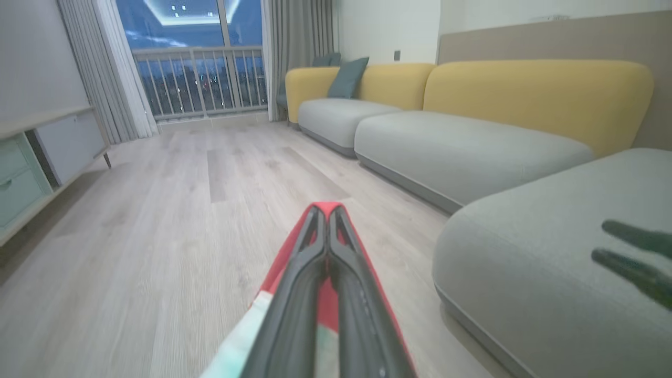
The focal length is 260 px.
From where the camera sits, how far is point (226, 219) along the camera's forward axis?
4.318 feet

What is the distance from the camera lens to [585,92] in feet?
3.628

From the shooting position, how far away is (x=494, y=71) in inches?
58.98

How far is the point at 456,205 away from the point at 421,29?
2.025 m

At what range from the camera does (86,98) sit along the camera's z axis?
104.83 inches

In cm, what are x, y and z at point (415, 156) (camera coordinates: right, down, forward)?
(42.7, -12.9, 133.2)

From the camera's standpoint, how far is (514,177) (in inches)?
35.50

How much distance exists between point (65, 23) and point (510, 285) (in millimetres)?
4037

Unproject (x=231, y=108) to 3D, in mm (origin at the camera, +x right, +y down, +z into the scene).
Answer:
(-1544, -1107, 3899)

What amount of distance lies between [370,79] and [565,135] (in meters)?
1.765

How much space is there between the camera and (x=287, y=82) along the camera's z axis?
10.165ft

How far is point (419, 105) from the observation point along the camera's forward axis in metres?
2.077

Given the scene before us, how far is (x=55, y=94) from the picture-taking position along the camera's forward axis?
2.114 metres

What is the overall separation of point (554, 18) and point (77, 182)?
361.5 centimetres

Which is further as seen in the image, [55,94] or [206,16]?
[206,16]

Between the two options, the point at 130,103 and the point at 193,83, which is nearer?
the point at 130,103

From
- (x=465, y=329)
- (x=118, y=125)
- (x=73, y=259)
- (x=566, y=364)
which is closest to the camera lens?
(x=566, y=364)

